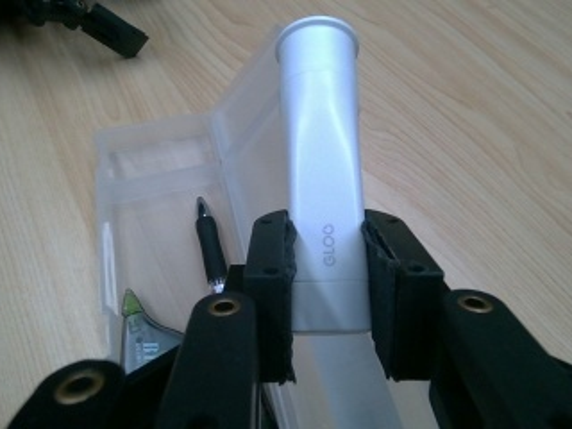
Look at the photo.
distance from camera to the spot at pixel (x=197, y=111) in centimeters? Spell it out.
Twenty-seven centimetres

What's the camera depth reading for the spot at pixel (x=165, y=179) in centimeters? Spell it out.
Twenty-four centimetres

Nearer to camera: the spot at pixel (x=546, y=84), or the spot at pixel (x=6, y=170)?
The spot at pixel (x=6, y=170)

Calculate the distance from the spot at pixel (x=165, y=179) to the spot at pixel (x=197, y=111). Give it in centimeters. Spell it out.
Six centimetres

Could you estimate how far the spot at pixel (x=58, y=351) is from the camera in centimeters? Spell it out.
Nineteen centimetres

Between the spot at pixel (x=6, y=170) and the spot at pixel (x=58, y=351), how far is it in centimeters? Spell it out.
Thirteen centimetres

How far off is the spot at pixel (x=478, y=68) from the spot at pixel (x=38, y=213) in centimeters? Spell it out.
Thirty-three centimetres

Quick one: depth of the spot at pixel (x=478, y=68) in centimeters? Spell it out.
Thirty-one centimetres

